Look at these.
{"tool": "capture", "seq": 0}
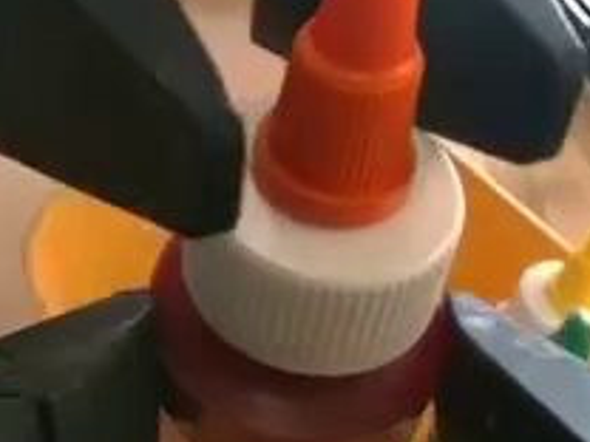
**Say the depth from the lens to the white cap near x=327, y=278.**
About 0.083 m

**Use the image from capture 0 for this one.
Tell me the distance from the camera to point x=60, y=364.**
About 0.075 m

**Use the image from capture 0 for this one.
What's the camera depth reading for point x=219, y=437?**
About 0.095 m

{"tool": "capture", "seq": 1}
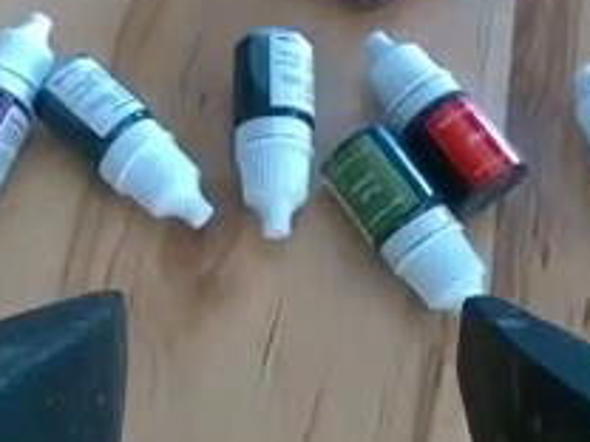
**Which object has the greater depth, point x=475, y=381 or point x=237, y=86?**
Point x=237, y=86

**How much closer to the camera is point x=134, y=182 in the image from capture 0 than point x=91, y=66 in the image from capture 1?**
0.130 m

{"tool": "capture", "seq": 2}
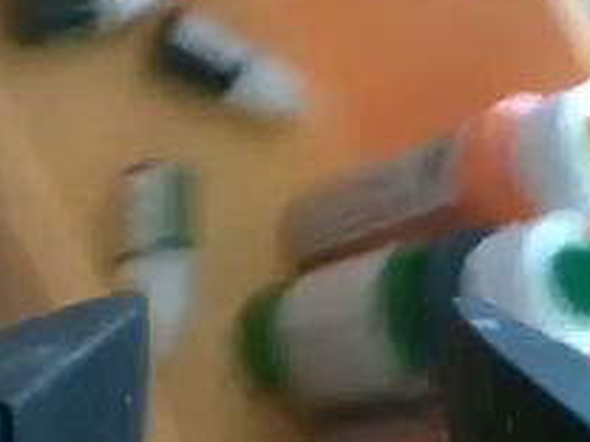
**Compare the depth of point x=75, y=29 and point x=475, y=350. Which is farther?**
Point x=75, y=29

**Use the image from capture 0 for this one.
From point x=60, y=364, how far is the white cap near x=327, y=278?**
About 0.024 m

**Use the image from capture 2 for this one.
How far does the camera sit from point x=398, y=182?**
About 0.223 m

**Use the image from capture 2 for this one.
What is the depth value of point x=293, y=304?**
About 0.225 m

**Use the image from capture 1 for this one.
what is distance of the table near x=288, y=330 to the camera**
About 0.203 m

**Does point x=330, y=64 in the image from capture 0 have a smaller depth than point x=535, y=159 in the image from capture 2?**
Yes

